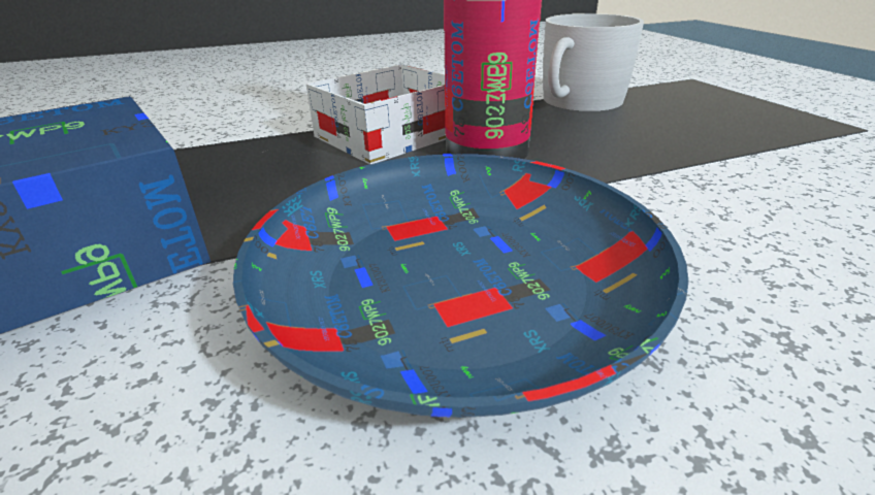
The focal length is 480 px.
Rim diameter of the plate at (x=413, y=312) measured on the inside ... 20.5 cm
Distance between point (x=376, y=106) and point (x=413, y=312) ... 20.0 cm
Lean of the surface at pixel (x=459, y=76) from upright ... 0 degrees
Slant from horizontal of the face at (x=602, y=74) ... 86 degrees
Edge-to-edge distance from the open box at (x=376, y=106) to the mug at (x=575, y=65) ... 9.1 cm
